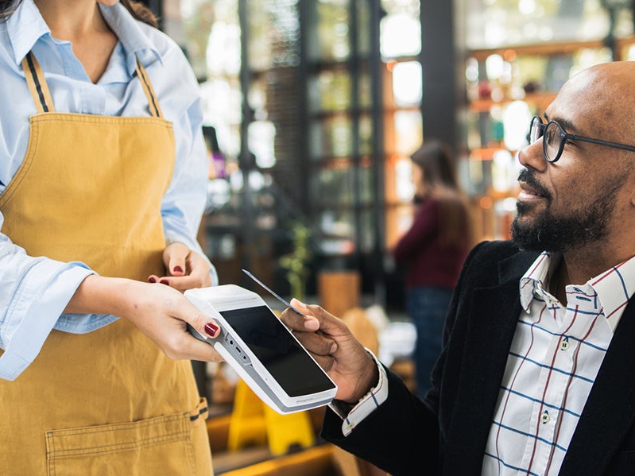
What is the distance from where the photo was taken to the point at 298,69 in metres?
9.20

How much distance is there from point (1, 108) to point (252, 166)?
6.28m

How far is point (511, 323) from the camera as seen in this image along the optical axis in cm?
181

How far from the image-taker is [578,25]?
393 inches

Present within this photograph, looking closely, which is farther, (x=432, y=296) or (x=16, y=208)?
(x=432, y=296)

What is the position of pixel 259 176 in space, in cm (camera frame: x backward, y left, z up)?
(-804, 44, 47)

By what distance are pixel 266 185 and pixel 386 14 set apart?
2702 mm

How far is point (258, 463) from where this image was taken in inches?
205

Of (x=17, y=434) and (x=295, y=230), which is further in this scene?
(x=295, y=230)

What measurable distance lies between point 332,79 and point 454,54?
1.18m

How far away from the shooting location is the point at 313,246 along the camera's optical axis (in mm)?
8735

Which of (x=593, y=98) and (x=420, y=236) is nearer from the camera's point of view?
(x=593, y=98)

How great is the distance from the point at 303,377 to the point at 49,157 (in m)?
0.58

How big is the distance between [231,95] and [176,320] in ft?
21.7

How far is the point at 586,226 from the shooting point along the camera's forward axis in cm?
184

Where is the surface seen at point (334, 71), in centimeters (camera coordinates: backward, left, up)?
(-965, -17, 154)

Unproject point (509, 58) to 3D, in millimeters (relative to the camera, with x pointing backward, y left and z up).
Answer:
(-10116, -1898, 1782)

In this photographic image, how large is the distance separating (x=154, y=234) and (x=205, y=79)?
598cm

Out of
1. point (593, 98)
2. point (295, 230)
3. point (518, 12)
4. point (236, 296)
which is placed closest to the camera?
point (236, 296)

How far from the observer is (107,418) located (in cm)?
169

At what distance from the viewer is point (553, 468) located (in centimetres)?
164

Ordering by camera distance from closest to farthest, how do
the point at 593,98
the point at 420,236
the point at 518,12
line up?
the point at 593,98 < the point at 420,236 < the point at 518,12

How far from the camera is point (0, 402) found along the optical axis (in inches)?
64.5
